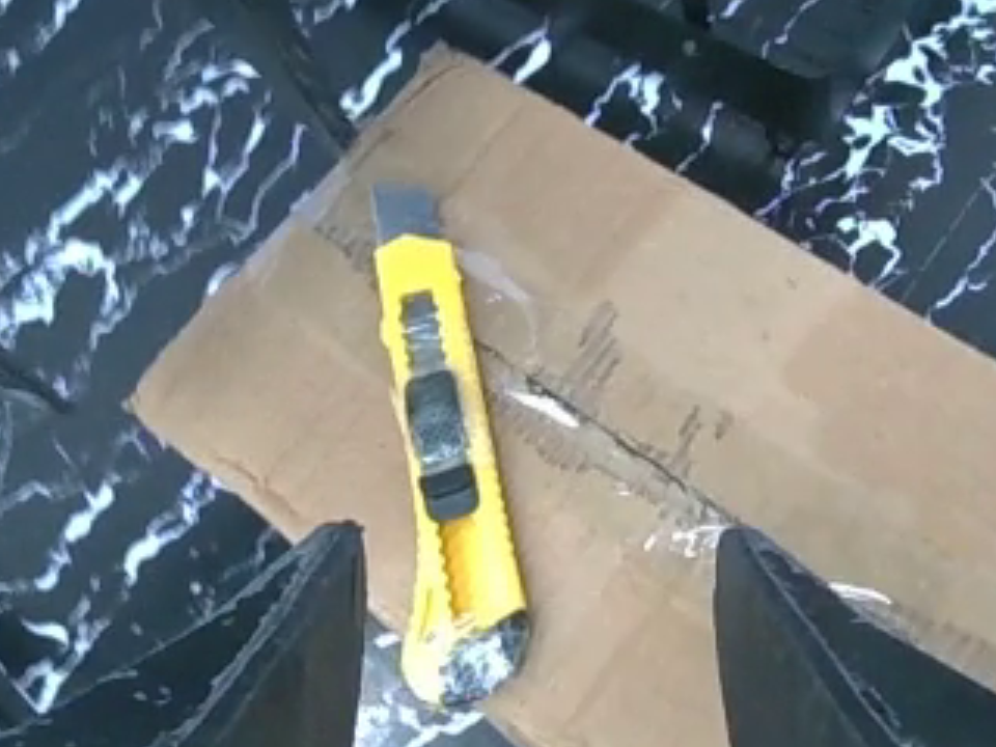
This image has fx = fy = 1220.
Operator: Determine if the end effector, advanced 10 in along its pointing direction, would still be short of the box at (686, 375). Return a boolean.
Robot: False
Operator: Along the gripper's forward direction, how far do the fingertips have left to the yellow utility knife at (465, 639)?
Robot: It's 66 mm.
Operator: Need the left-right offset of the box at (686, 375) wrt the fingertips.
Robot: Best guess: 38 mm right.
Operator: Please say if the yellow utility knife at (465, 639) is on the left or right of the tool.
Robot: left
